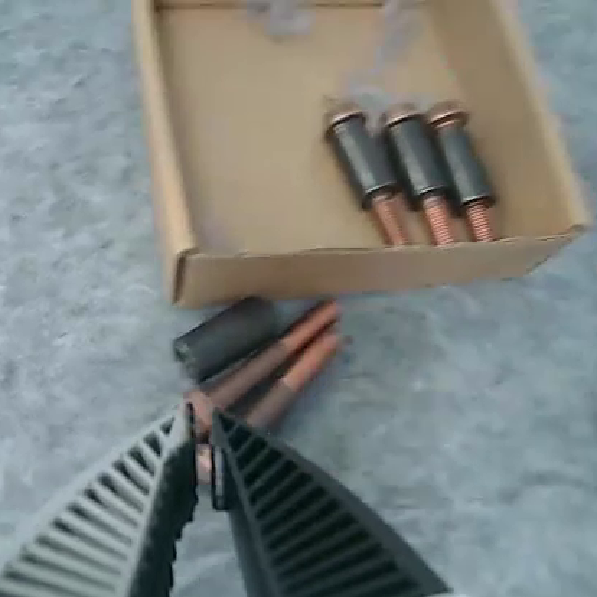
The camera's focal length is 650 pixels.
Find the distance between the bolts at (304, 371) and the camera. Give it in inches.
9.0 inches
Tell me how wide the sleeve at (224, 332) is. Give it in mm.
18 millimeters
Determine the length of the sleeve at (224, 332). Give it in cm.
4.0 centimeters
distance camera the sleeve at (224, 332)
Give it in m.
0.227 meters
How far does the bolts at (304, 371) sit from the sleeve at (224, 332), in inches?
1.2 inches
